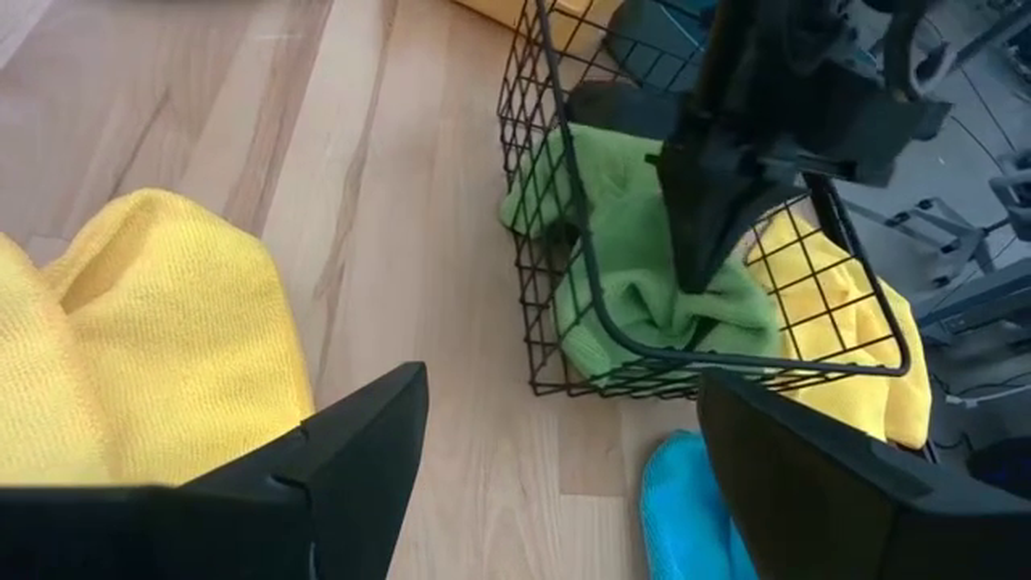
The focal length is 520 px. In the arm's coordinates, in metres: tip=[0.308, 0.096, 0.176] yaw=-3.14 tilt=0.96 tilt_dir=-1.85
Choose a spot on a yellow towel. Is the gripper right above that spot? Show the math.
Yellow towel: at (155, 381)
Where the gripper would land: (398, 512)
Gap right in the picture ~ -0.112 m
Gap up in the picture ~ 0.038 m
Picture right, in the arm's axes = (cos(yaw), sin(yaw)) = (cos(-3.14), sin(-3.14)) = (-1.000, -0.002)
Picture up, in the arm's axes = (-sin(yaw), cos(yaw)) = (0.002, -1.000)
Move = gap right * picture right + gap up * picture up = -0.112 * (-1.000, -0.002) + 0.038 * (0.002, -1.000) = (0.112, -0.038) m
Goal = tip + move = (0.308, 0.096) + (0.112, -0.038) = (0.420, 0.058) m
Length of the move = sqrt(0.112**2 + (-0.038)**2) = 0.118 m
Lined up (within 0.02 m)? 0.118 >= 0.02, so no
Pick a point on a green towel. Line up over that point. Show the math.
Green towel: at (656, 313)
Where the gripper would land: (398, 512)
Gap right in the picture ~ 0.127 m
Gap up in the picture ~ 0.110 m
Picture right, in the arm's axes = (cos(yaw), sin(yaw)) = (cos(-3.14), sin(-3.14)) = (-1.000, -0.002)
Picture up, in the arm's axes = (-sin(yaw), cos(yaw)) = (0.002, -1.000)
Move = gap right * picture right + gap up * picture up = 0.127 * (-1.000, -0.002) + 0.110 * (0.002, -1.000) = (-0.127, -0.110) m
Goal = tip + move = (0.308, 0.096) + (-0.127, -0.110) = (0.181, -0.014) m
Length of the move = sqrt((-0.127)**2 + (-0.110)**2) = 0.168 m
Lined up before moving (within 0.02 m)? 0.168 >= 0.02, so no
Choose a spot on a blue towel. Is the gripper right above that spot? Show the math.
Blue towel: at (693, 540)
Where the gripper would land: (398, 512)
Gap right in the picture ~ 0.170 m
Gap up in the picture ~ -0.006 m
Picture right, in the arm's axes = (cos(yaw), sin(yaw)) = (cos(-3.14), sin(-3.14)) = (-1.000, -0.002)
Picture up, in the arm's axes = (-sin(yaw), cos(yaw)) = (0.002, -1.000)
Move = gap right * picture right + gap up * picture up = 0.170 * (-1.000, -0.002) + (-0.006) * (0.002, -1.000) = (-0.170, 0.006) m
Goal = tip + move = (0.308, 0.096) + (-0.170, 0.006) = (0.138, 0.102) m
Length of the move = sqrt((-0.170)**2 + 0.006**2) = 0.170 m
Lined up (within 0.02 m)? 0.170 >= 0.02, so no
